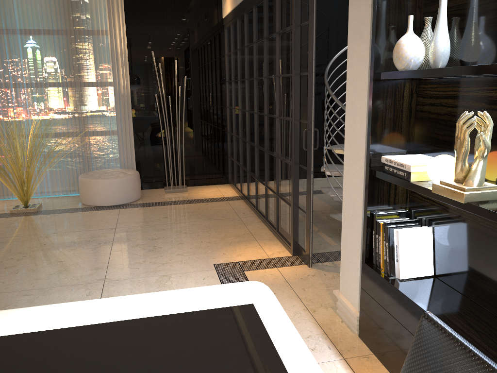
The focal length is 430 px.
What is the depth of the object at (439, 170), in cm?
174.8
